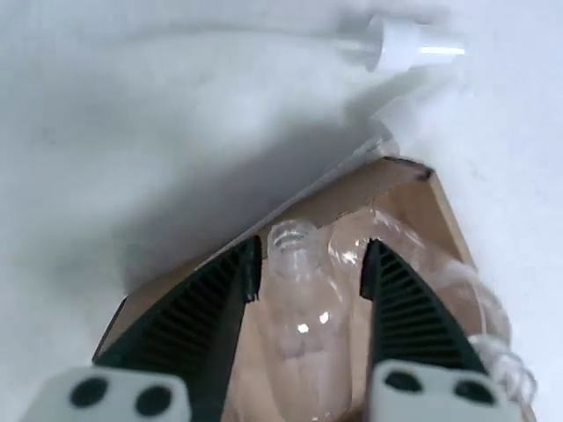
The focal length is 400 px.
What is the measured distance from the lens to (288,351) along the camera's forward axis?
22.4cm

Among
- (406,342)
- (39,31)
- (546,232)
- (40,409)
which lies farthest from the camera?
(546,232)

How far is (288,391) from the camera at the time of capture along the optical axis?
231 mm

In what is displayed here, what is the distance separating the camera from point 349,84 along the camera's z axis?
208 mm

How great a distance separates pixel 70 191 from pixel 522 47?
0.251 m

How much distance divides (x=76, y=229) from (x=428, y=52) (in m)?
0.201

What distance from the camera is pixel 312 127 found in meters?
0.209

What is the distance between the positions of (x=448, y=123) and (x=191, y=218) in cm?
15.0

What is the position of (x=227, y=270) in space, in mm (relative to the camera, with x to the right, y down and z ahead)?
(-19, 18, 122)

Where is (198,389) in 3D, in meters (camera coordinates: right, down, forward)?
(-0.018, 0.036, 0.080)

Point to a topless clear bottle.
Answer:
(299,333)

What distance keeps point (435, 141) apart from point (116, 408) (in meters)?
0.203

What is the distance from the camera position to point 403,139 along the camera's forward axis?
0.217 m

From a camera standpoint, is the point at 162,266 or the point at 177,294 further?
the point at 162,266

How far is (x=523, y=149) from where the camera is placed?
23.2 cm

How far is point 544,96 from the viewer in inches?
8.96

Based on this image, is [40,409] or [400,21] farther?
[400,21]

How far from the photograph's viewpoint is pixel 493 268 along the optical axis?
244 millimetres
